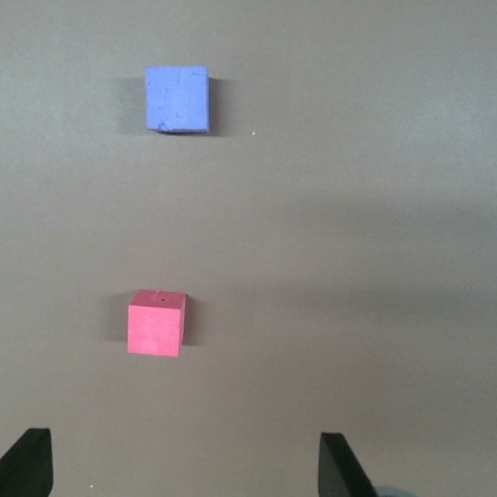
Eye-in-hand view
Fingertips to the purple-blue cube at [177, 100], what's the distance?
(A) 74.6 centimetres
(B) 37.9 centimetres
B

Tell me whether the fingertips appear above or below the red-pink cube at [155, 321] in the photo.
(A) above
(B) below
B

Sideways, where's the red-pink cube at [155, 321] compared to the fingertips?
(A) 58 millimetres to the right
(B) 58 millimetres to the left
B

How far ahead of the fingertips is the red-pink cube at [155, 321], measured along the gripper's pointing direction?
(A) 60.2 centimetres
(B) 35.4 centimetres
B

